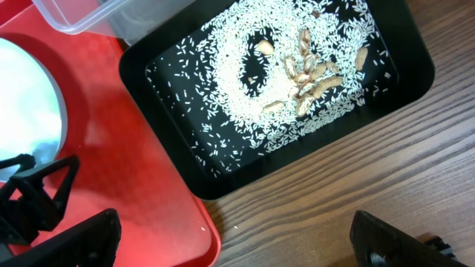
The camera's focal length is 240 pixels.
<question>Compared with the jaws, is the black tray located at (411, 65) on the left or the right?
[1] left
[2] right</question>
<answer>2</answer>
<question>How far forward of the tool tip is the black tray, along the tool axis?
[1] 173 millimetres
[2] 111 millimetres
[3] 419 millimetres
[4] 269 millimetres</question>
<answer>1</answer>
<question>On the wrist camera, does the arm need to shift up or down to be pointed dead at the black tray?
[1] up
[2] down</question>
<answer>1</answer>
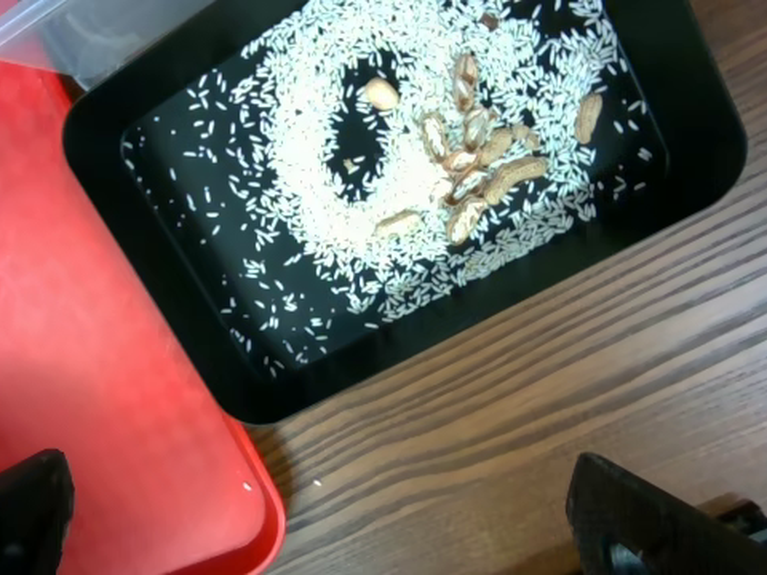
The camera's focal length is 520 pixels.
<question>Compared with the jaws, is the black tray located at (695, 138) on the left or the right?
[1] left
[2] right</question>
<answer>2</answer>
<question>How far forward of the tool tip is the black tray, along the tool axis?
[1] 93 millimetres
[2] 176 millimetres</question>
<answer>2</answer>
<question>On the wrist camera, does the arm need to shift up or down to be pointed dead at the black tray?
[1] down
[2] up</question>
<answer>2</answer>
